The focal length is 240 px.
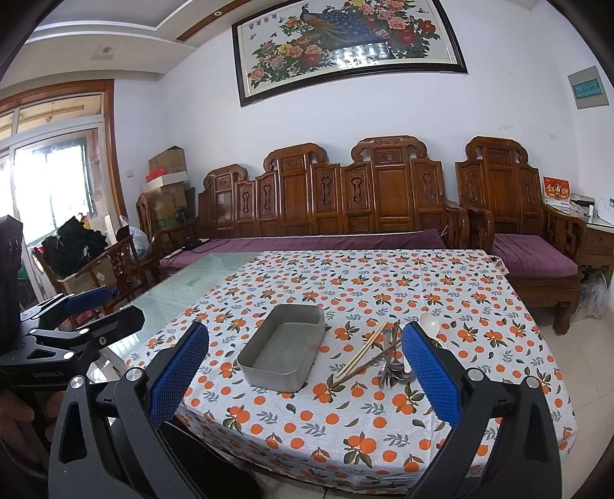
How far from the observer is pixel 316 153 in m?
1.597

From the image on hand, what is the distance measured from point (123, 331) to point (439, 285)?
70.6cm

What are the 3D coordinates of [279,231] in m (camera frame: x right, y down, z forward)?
(-0.203, -0.212, 1.816)

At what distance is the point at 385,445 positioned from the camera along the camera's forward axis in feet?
0.794

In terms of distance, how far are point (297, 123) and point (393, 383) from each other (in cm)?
177.5

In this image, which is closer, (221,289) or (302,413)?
(302,413)

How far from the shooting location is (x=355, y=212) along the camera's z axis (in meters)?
1.561

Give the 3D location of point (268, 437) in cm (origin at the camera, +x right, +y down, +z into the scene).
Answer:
(-5.7, 27.3, 28.4)

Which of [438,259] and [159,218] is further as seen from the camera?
[159,218]

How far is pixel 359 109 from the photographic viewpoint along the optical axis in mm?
1393

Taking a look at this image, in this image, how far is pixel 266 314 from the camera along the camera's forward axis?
2.041 feet

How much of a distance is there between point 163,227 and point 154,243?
9.63 inches

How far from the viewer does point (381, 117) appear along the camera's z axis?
1363 millimetres

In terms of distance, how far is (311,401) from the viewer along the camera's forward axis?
1.136ft

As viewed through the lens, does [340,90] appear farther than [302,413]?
Yes

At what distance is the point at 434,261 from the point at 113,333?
0.867m

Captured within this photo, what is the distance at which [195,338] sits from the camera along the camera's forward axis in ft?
0.332
